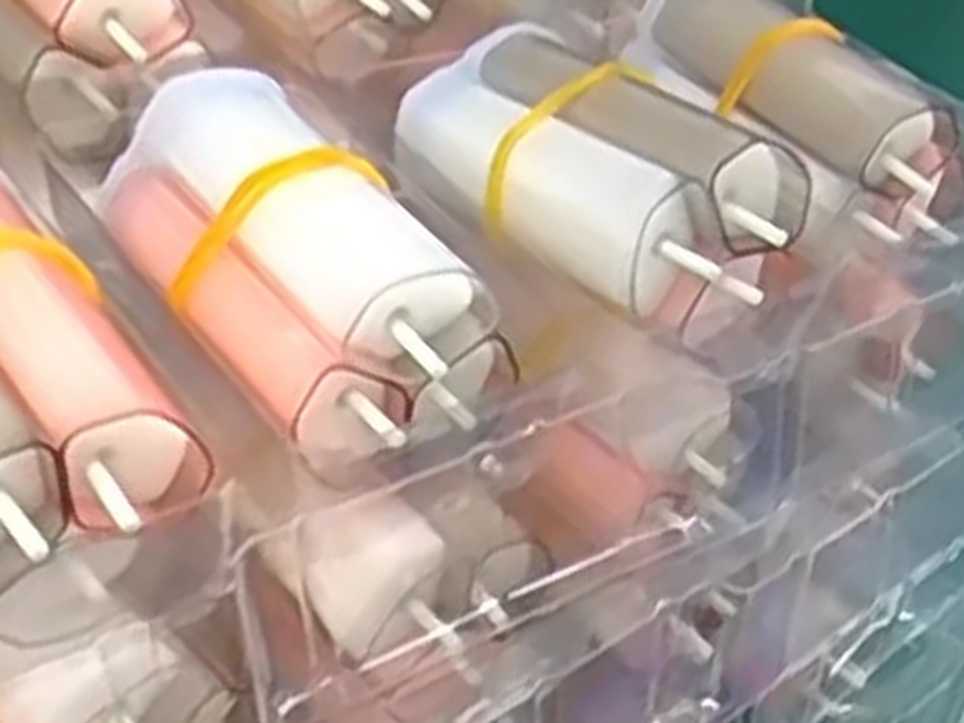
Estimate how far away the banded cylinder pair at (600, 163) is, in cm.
21.9
